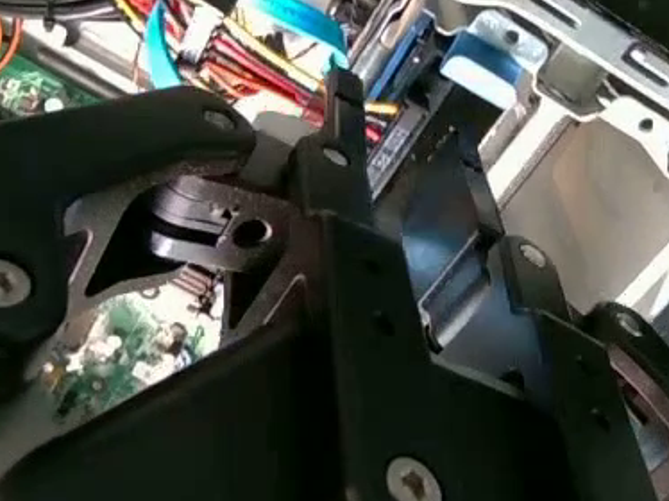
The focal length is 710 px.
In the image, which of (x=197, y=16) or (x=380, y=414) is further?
(x=197, y=16)

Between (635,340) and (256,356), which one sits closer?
(256,356)

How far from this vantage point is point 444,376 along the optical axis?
90mm

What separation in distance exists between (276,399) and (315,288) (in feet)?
0.054

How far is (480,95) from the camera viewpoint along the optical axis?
0.488 ft

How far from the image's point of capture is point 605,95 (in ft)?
0.497

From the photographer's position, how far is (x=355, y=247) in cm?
9.3

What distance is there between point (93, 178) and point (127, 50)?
24.7 cm

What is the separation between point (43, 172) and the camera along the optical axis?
0.272 ft

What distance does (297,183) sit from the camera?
0.355 feet

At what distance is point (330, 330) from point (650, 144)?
107 mm

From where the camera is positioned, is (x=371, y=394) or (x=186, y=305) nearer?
(x=371, y=394)

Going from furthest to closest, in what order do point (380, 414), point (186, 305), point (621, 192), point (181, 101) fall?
point (186, 305) → point (621, 192) → point (181, 101) → point (380, 414)

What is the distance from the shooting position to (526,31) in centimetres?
14.3

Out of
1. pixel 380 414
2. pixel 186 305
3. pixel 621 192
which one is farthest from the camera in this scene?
pixel 186 305

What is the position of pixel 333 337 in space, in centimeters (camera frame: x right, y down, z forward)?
(0.0, 0.9, 7.8)

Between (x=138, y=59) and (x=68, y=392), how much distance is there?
0.648ft

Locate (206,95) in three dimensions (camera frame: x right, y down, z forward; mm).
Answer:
(-20, -25, 111)

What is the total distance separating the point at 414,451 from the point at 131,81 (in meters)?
0.283

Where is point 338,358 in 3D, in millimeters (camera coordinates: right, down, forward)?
(1, 11, 76)

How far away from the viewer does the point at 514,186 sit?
1.073 ft

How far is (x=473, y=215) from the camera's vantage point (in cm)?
12.8

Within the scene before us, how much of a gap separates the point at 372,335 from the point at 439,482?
1.8cm
